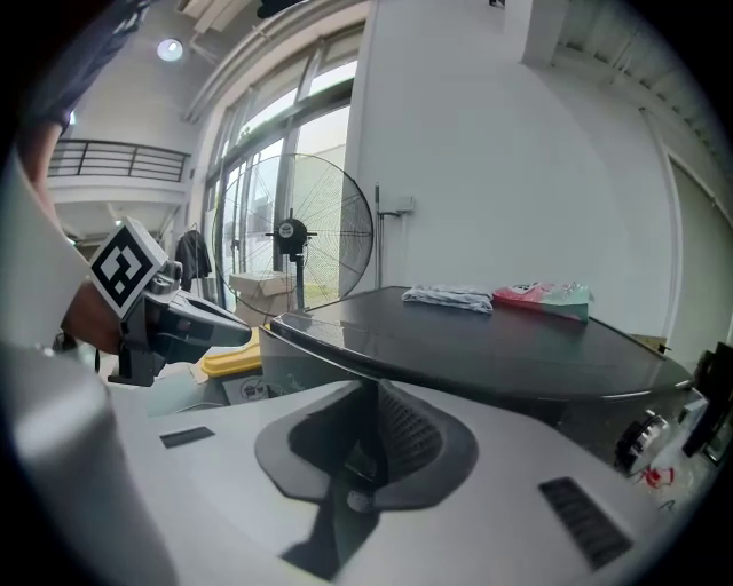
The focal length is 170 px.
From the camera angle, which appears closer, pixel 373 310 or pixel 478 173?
pixel 373 310

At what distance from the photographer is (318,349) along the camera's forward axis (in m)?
0.159

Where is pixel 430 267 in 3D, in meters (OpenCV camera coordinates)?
(0.312, -0.139, 0.835)

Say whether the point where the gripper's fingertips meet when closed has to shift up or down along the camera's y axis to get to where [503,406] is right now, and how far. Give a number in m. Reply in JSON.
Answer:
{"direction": "down", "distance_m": 0.031}

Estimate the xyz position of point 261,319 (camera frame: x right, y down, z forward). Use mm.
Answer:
(-785, 186, 1161)

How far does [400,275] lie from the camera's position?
0.899 m

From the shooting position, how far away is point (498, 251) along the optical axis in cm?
69.6

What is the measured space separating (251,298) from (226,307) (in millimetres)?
1901

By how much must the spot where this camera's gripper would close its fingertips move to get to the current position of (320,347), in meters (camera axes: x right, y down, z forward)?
(-0.038, -0.003, 0.052)

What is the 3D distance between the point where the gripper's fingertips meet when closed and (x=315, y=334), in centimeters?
8.1

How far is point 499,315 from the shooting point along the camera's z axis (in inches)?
10.61

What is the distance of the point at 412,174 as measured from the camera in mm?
791

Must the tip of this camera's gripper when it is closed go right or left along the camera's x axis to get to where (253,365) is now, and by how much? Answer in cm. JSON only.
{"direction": "left", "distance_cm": 50.0}

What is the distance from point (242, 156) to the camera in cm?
178.5

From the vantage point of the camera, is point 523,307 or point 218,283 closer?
point 523,307

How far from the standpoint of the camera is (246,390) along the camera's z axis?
0.612 m

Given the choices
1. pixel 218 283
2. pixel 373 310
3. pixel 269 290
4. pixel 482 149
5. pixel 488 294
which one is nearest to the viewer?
pixel 373 310

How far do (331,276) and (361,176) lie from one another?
632mm

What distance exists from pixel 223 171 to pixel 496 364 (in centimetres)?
380.1

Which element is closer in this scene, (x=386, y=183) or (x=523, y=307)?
(x=523, y=307)

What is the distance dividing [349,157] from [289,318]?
111.3 centimetres

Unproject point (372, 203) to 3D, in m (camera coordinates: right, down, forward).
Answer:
(0.028, -0.511, 0.897)

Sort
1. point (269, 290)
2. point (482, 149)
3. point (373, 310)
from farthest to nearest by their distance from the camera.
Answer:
point (269, 290) → point (482, 149) → point (373, 310)

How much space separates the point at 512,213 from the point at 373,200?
71.6 cm

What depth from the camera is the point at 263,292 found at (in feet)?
3.581

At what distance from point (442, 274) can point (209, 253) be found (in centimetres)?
342.3

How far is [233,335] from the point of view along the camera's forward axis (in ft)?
0.537
